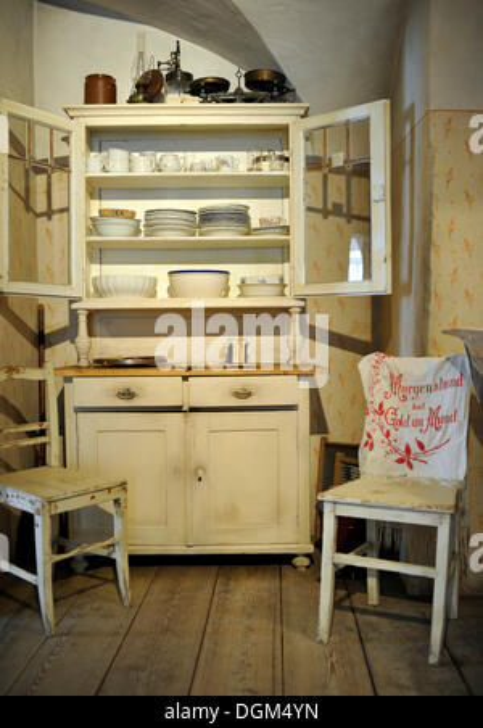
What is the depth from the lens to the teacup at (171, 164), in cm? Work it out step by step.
Opposite edges: (158, 162), (184, 162)
Physical size parallel to the image plane ~ 12.0 cm
Size in the image = 184 - 158 = 26 px
Focal length ~ 670 px
Depth = focal length * physical size / size in the image = 670 * 12.0 / 26 = 309.2 cm
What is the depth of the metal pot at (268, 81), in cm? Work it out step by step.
Opposite edges: (244, 81), (287, 81)
Physical size parallel to the image plane ~ 19.8 cm
Size in the image = 287 - 244 = 43 px
Depth = focal length * physical size / size in the image = 670 * 19.8 / 43 = 308.5 cm
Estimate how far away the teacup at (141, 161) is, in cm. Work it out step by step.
Opposite edges: (129, 163), (156, 163)
Physical size parallel to the image plane ~ 12.5 cm
Size in the image = 156 - 129 = 27 px
Depth = focal length * physical size / size in the image = 670 * 12.5 / 27 = 310.2 cm
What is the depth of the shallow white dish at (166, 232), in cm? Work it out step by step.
Opposite edges: (143, 232), (196, 232)
Physical size parallel to the image plane ~ 24.6 cm
Size in the image = 196 - 143 = 53 px
Depth = focal length * physical size / size in the image = 670 * 24.6 / 53 = 311.0 cm
